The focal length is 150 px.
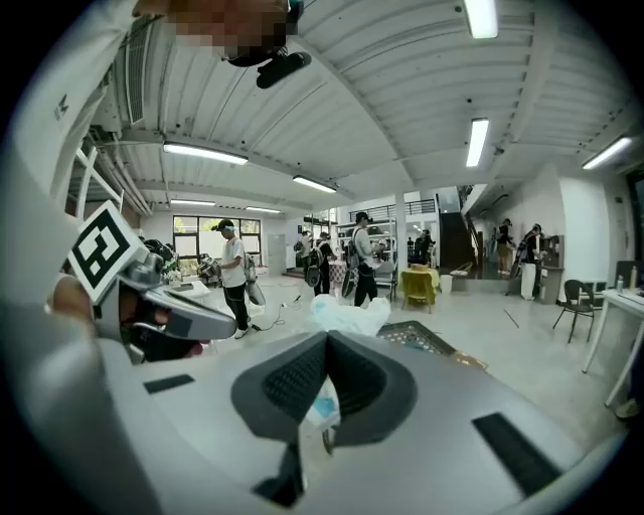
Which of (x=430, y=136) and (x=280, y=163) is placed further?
(x=280, y=163)

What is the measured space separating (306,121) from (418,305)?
11.506 feet

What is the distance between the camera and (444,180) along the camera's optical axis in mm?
3016

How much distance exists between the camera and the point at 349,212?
18.445 feet

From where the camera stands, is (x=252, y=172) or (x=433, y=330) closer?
(x=433, y=330)

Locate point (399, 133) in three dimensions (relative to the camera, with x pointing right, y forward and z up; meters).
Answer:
(1.114, 1.826, 1.891)

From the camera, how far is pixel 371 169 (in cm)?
301.7

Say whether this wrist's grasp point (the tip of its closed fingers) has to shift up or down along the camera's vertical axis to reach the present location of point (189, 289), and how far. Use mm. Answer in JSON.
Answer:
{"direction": "down", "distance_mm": 301}

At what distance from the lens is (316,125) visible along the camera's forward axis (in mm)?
1760

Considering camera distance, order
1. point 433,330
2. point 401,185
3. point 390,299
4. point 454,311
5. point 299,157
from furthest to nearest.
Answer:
point 401,185, point 390,299, point 299,157, point 454,311, point 433,330

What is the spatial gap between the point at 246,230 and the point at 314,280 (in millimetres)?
3778

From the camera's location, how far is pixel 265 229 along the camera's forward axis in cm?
543.3

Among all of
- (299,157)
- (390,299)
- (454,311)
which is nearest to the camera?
(454,311)

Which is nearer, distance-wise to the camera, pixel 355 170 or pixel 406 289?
pixel 406 289

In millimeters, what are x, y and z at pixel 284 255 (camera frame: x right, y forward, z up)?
(-1670, 5765, 8)

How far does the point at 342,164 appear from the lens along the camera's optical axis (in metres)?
2.872

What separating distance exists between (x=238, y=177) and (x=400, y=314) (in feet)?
14.311

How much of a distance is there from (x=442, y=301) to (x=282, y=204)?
5.071m

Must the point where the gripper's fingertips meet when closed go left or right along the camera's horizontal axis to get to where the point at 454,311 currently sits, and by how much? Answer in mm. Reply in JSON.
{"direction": "right", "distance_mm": 2143}

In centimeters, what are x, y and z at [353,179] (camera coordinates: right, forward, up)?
(66.1, 355.1, 192.7)

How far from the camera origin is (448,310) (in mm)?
2129

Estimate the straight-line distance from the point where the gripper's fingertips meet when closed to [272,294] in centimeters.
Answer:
397.1

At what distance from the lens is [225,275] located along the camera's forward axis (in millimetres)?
1647

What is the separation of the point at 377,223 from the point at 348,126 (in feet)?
8.755

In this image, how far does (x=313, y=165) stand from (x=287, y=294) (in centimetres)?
306.2

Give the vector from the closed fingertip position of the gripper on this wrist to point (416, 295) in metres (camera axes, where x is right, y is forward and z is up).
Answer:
(1.540, 2.267, -0.623)

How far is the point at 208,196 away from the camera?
11.091 ft
